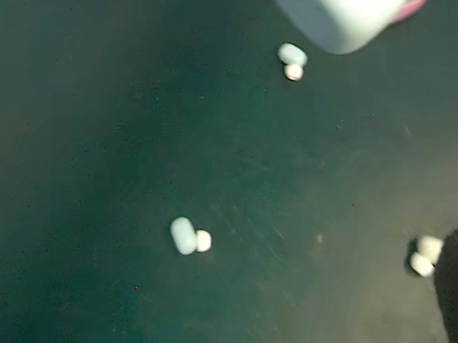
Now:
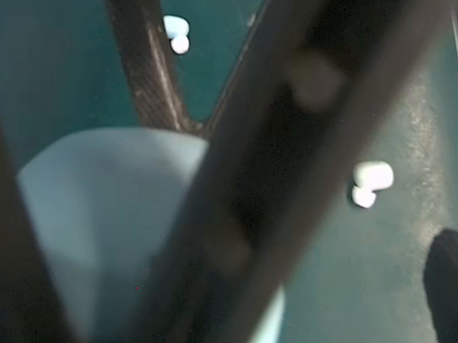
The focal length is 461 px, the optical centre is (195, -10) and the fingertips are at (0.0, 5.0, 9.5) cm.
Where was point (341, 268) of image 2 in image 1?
[381, 317]
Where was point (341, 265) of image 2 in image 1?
[381, 314]
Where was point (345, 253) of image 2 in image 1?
[388, 308]
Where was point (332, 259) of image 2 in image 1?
[375, 306]
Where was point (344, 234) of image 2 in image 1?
[392, 290]
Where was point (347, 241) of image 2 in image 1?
[393, 297]
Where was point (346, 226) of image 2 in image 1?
[396, 281]
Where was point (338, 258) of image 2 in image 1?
[380, 307]
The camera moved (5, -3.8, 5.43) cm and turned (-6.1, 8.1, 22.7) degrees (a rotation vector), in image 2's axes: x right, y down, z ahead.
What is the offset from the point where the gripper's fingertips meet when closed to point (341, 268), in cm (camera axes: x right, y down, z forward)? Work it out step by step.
Match in image 1: (381, 317)
Lens distortion: small
Corrected for the turn = (381, 317) rotated by (6.1, -8.1, -22.7) degrees = (391, 161)
Disparity in y = 161 - 268 = -107 px
Pixels from centre = 161 - (-10) = 171 px
Depth = (focal length * move down - pixels from centre * move ahead) / disparity = (461 * (-3.8) - 171 * 5.43) / (-107) = (-1751.8 - 928.53) / (-107) = -2680.33 / (-107) = 25.0 cm
Right of the camera ~ 8.0 cm
Down from the camera ~ 14.0 cm
Offset = (right, down, depth) - fingertips = (8.0, 14.0, 25.0) - (0.0, 5.0, 9.5) = (8.0, 9.0, 15.5) cm
Between the fingers? no
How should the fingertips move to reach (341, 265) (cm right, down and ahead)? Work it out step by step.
Match in image 1: (381, 314)
Lens distortion: small
Corrected for the turn = (381, 314) rotated by (6.1, -8.1, -22.7) degrees = (390, 159)
Disparity in y = 159 - 265 = -106 px
Pixels from centre = 159 - (-10) = 169 px
Depth = (focal length * move down - pixels from centre * move ahead) / disparity = (461 * (-3.8) - 169 * 5.43) / (-106) = (-1751.8 - 917.67) / (-106) = -2669.47 / (-106) = 25.2 cm
Right of the camera ~ 8.0 cm
Down from the camera ~ 14.0 cm
Offset = (right, down, depth) - fingertips = (8.0, 14.0, 25.2) - (0.0, 5.0, 9.5) = (8.0, 9.0, 15.7) cm
Between the fingers? no
